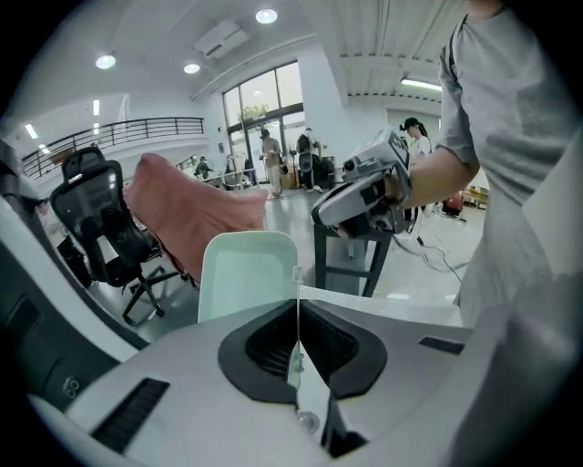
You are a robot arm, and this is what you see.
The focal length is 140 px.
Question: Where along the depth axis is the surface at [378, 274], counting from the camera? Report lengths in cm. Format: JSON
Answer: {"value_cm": 70}

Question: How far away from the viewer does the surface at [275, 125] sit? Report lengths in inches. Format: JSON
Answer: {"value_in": 159}

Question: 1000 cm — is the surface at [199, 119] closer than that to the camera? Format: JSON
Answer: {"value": true}

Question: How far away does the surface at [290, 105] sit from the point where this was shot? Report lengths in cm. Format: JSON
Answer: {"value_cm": 355}

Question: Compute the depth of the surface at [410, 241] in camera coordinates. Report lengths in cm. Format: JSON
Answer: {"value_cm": 165}

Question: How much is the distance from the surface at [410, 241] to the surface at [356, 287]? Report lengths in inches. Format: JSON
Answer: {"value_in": 54}

